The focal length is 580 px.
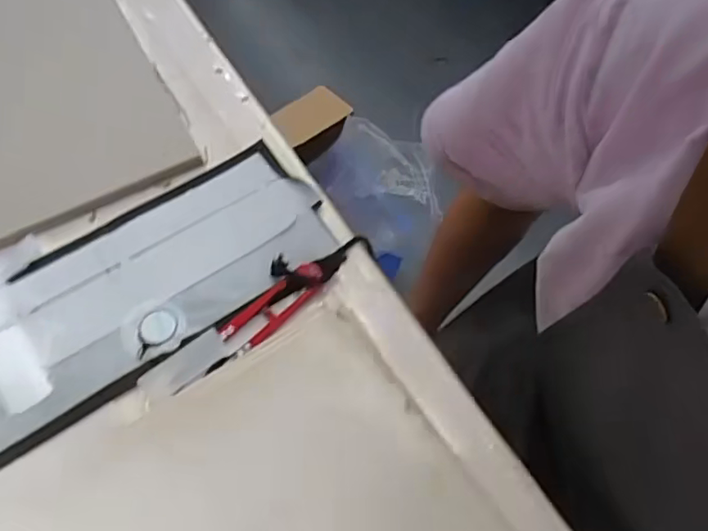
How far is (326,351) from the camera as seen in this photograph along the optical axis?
0.30 metres

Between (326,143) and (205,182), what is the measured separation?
0.55 m

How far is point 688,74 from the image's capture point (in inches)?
8.05

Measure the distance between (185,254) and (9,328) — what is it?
10.6 centimetres

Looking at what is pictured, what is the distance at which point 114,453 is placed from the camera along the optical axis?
29.0 centimetres

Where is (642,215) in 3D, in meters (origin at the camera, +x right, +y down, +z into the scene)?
(0.118, -0.020, 0.238)

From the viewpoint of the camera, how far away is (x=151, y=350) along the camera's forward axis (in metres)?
0.33

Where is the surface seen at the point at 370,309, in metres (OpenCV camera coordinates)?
(0.009, 0.025, 0.329)

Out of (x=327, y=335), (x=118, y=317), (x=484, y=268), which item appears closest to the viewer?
(x=327, y=335)

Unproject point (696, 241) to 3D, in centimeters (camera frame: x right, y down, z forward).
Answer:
(13.0, -0.9, 22.1)

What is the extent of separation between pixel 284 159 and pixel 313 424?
0.19m

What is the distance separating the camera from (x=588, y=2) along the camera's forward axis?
247 mm

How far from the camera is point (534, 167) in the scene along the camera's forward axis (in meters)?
0.31

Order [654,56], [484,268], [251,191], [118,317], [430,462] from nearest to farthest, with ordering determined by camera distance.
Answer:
[654,56], [430,462], [118,317], [251,191], [484,268]

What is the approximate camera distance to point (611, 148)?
244 millimetres

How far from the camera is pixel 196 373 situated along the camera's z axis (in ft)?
1.04

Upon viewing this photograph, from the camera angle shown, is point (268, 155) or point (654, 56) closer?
point (654, 56)

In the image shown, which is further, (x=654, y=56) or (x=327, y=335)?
(x=327, y=335)

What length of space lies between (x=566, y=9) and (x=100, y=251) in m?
0.29

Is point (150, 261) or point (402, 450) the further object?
point (150, 261)

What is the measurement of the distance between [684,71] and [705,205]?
0.161 ft

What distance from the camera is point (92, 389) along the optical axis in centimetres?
31.4
